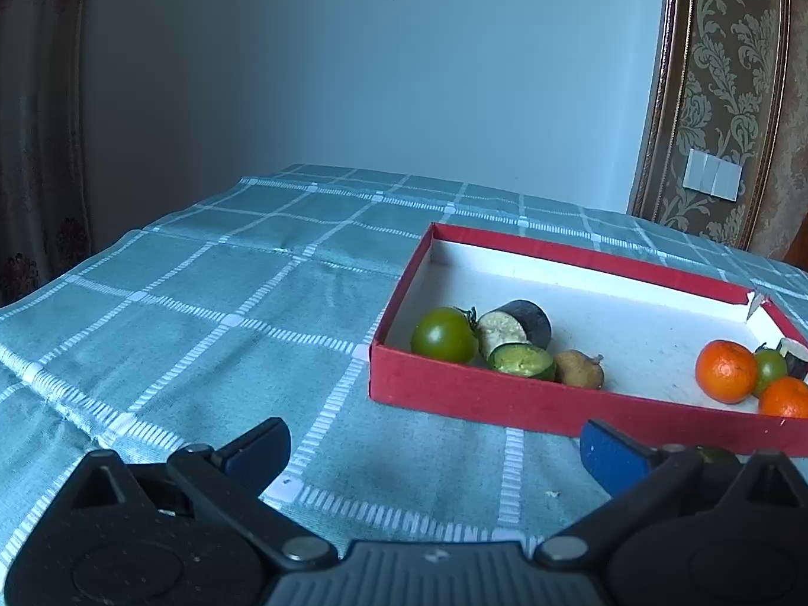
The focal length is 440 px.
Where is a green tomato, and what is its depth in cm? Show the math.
Location: (443, 336)
Edge pixels: (416, 326), (477, 341)
Size in pixels = sqrt((477 - 416)^2 + (341 - 326)^2) = 63 px
True size: about 3.2 cm
Depth = focal length * true size / size in pixels = 440 * 3.2 / 63 = 22.3 cm
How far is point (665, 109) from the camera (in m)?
0.725
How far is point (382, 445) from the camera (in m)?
0.187
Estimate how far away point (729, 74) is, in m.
0.696
